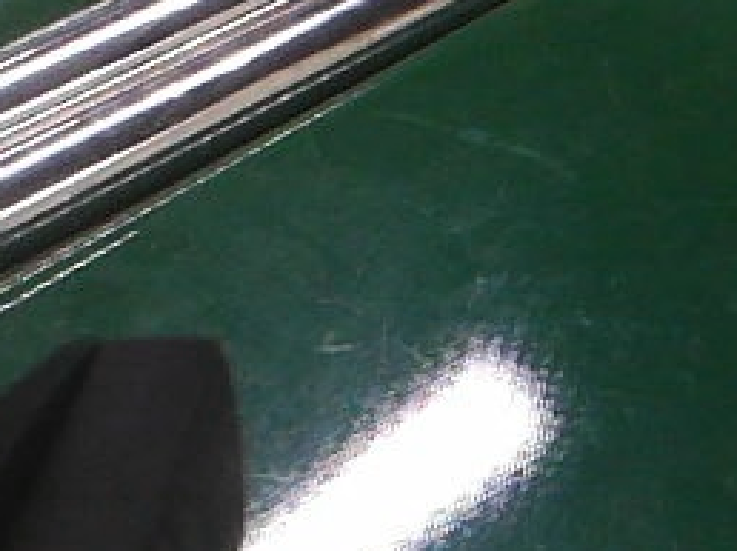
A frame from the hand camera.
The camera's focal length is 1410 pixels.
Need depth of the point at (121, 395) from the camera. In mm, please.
107 millimetres.
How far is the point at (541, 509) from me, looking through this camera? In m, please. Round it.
0.35 metres.
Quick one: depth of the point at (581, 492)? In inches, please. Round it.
14 inches.
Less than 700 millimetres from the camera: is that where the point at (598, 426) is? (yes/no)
Yes.
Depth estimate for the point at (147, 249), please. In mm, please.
411 millimetres.
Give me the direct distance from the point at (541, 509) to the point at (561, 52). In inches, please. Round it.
6 inches.
